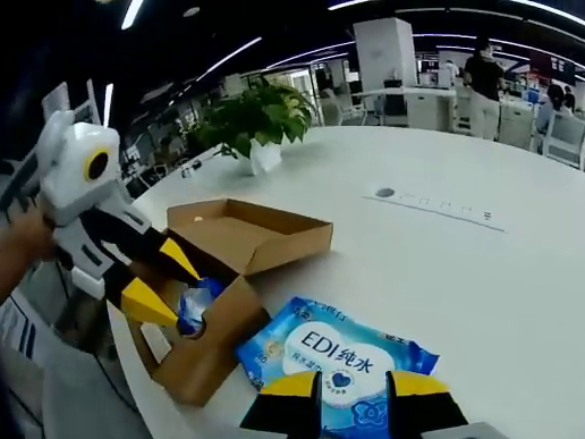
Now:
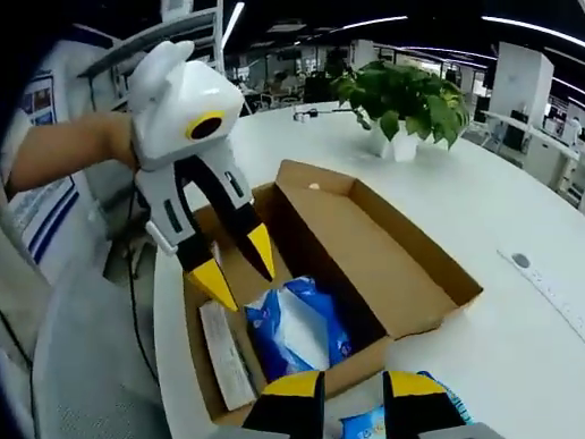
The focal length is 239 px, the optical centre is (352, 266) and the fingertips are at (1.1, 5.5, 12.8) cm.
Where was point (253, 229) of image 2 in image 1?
[162, 244]
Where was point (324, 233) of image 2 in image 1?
[212, 247]
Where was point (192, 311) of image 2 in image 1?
[136, 334]
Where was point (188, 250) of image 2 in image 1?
[113, 277]
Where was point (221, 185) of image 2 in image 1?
[123, 222]
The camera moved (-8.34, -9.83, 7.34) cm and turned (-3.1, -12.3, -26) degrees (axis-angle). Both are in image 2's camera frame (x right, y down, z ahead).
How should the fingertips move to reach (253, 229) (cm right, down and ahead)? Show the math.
Same point in image 1: (162, 244)
Lens distortion: too large to triangulate
Depth ≈ 18.6 cm
Right of the camera ≈ -8.3 cm
Down from the camera ≈ -3.1 cm
Offset = (right, down, depth) − fingertips = (-8.3, -3.1, 18.6) − (1.1, 5.5, 12.8) = (-9.4, -8.6, 5.8) cm
Between the fingers? no
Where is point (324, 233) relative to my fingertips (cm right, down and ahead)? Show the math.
Same point in image 1: (212, 247)
Lens distortion: too large to triangulate
Depth ≈ 27.0 cm
Right of the camera ≈ -3.2 cm
Down from the camera ≈ -3.9 cm
Offset = (right, down, depth) − fingertips = (-3.2, -3.9, 27.0) − (1.1, 5.5, 12.8) = (-4.3, -9.4, 14.2) cm
Between the fingers? no
